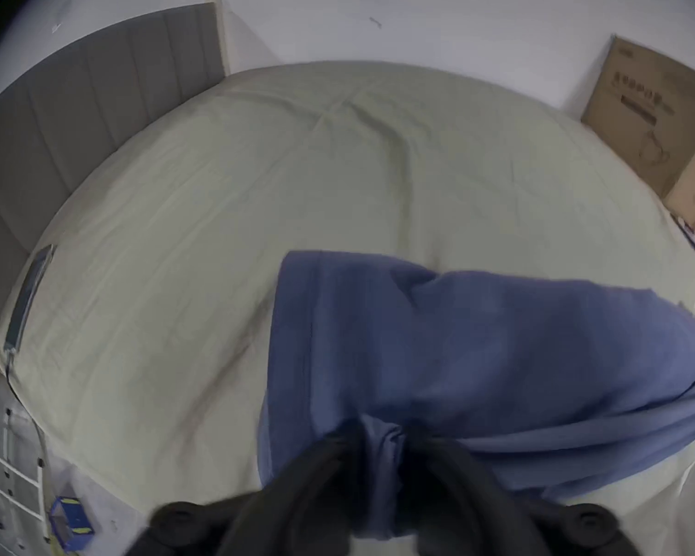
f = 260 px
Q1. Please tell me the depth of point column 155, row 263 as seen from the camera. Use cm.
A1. 18.9

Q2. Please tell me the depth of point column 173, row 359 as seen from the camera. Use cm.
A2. 13.9

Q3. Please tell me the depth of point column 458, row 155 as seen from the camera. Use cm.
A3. 28.0

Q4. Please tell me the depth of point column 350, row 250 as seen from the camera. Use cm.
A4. 18.6

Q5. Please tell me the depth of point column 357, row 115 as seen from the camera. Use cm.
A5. 34.8

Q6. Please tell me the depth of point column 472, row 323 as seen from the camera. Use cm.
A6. 12.4

